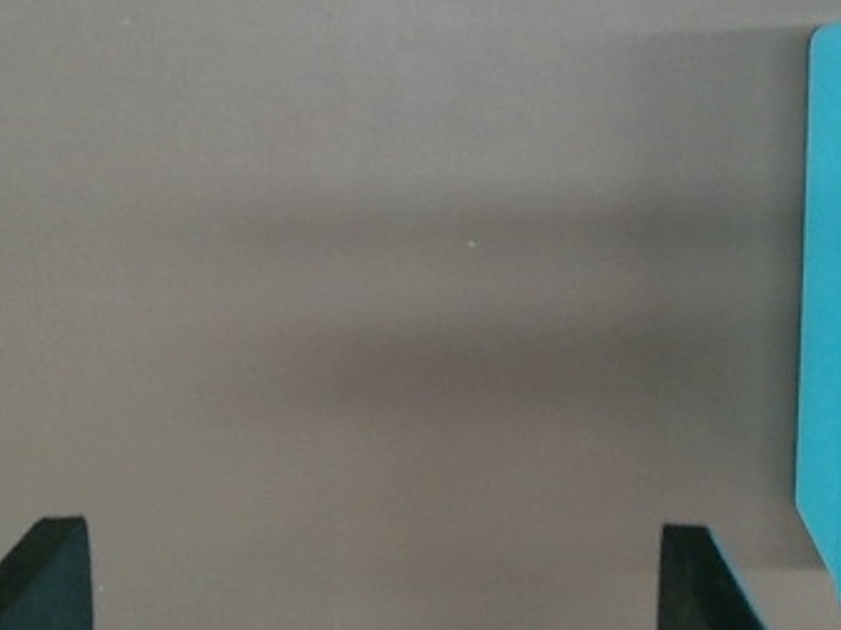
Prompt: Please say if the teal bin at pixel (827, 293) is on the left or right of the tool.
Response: Right, no doubt.

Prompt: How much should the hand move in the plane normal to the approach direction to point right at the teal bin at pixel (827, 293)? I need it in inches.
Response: It's 8.7 in right and 1.4 in down.

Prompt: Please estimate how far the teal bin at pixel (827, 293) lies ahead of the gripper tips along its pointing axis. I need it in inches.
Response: About 14.2 in along the axis.

